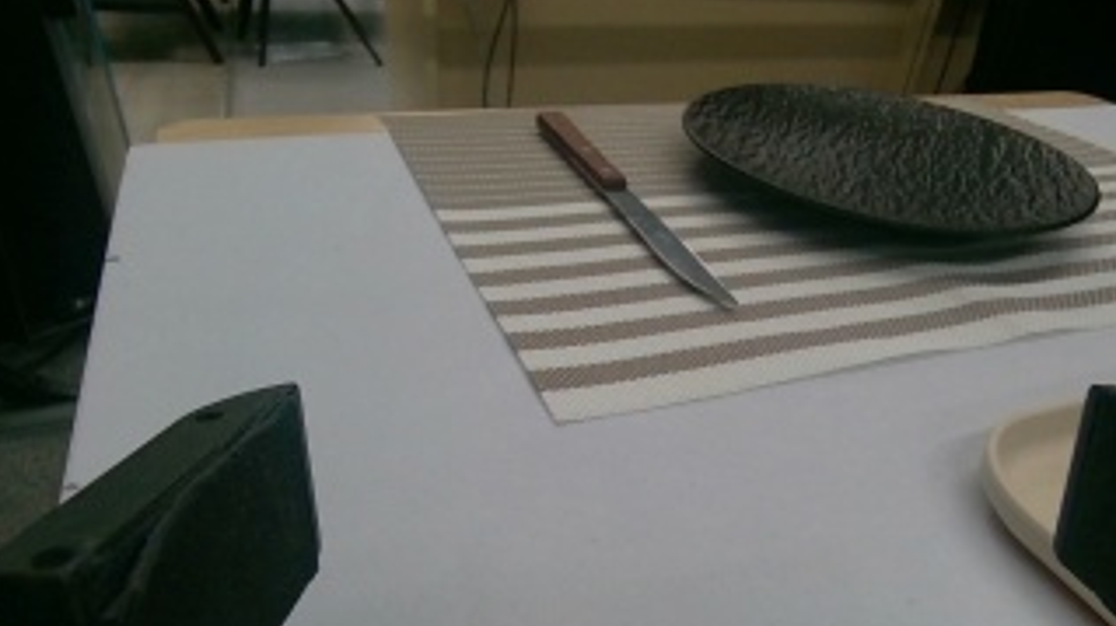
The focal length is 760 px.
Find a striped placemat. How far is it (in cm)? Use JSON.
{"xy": [841, 302], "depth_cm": 29.9}
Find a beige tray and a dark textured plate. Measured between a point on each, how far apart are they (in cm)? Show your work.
Beige tray: at (1040, 463), depth ≈ 22.3 cm
Dark textured plate: at (886, 152), depth ≈ 42.7 cm
Gap in the image plane ≈ 16.1 cm
Depth gap = 42.7 − 22.3 = 20.4 cm
Distance = √(gap in the image plane² + depth gap²) = √(16.1² + 20.4²) = 26.0 cm
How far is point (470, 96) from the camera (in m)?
1.52
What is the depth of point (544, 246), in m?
0.31
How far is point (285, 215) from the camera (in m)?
0.32
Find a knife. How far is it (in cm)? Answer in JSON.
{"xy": [634, 204], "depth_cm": 34.5}
